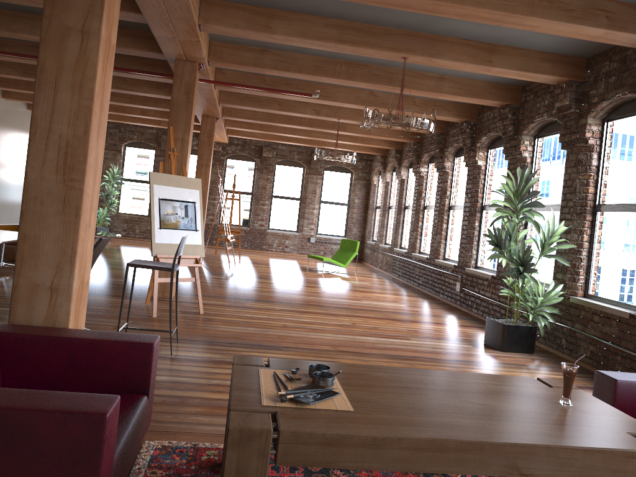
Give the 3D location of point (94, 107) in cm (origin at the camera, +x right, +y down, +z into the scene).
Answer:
(-112, -53, 277)

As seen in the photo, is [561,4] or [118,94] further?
[118,94]

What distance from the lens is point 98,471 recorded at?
170 centimetres

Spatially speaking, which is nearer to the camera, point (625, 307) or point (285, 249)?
point (625, 307)

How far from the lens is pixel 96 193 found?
298 cm

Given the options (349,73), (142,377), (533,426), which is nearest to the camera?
(533,426)

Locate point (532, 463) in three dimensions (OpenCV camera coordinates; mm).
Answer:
(765, 891, 1962)

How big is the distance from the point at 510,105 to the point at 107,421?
23.6ft

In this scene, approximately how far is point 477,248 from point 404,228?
4288 millimetres

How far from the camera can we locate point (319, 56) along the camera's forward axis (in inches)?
289

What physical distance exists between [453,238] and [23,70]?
27.0 ft

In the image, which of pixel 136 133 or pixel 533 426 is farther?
pixel 136 133

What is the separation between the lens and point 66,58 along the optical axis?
274 centimetres

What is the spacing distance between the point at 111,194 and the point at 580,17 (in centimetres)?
1348

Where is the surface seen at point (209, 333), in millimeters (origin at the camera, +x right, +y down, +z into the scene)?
(-1075, 1192, 5460)

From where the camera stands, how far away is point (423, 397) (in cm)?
236

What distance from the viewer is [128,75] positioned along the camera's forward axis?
856 centimetres

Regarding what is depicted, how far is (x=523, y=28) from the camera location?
487 cm

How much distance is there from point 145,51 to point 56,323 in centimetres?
511

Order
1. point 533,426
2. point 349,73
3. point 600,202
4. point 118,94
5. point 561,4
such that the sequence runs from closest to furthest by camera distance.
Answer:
point 533,426
point 561,4
point 600,202
point 349,73
point 118,94

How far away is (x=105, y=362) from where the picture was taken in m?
2.56

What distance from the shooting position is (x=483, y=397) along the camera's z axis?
2.46 m

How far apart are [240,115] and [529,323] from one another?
7416 millimetres
